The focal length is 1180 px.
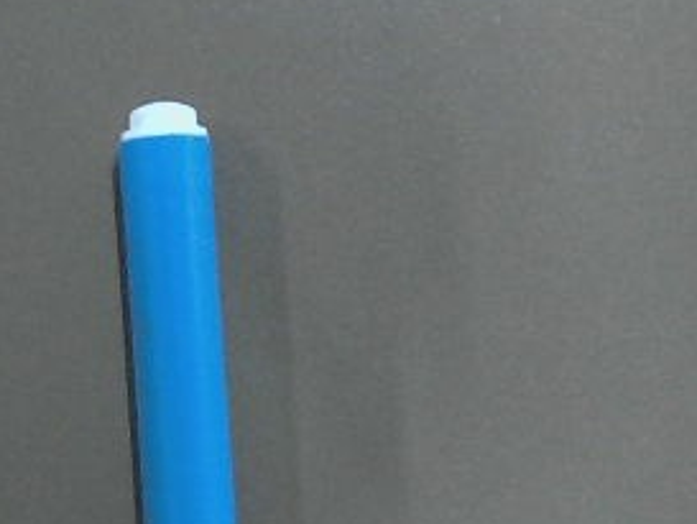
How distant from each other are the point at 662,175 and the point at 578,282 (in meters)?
0.024

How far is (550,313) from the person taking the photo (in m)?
0.217

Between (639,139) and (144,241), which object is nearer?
(144,241)

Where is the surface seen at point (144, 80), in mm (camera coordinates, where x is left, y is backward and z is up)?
(37, -210, 33)

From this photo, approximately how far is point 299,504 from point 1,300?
6.4cm

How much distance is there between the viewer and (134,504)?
20.9 centimetres

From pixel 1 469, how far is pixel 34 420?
0.034 feet

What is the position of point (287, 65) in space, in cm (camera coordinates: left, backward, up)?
(1.1, -21.3, 3.6)

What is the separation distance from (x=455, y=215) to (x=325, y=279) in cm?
2.6

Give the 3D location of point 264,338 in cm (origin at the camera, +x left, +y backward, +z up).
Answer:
(1.5, -21.2, -1.4)

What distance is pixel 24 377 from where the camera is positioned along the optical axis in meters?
0.207

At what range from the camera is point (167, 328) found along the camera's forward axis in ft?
0.648

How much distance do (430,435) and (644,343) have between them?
4.1cm

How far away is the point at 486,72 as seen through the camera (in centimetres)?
21.7

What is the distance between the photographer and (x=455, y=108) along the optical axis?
21.6 cm

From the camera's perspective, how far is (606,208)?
8.61 inches

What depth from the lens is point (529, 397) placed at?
0.712ft

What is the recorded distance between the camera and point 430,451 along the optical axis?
21.5 cm
